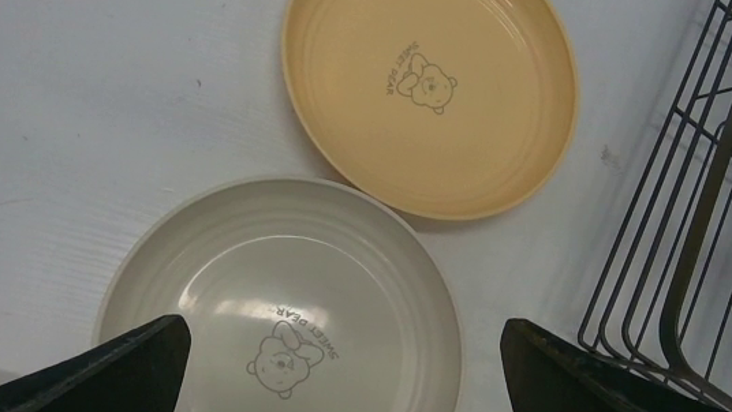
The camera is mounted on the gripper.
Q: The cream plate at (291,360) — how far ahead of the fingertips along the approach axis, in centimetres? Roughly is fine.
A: About 7 cm
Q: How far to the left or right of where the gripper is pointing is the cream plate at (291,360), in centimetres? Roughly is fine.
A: Left: 4 cm
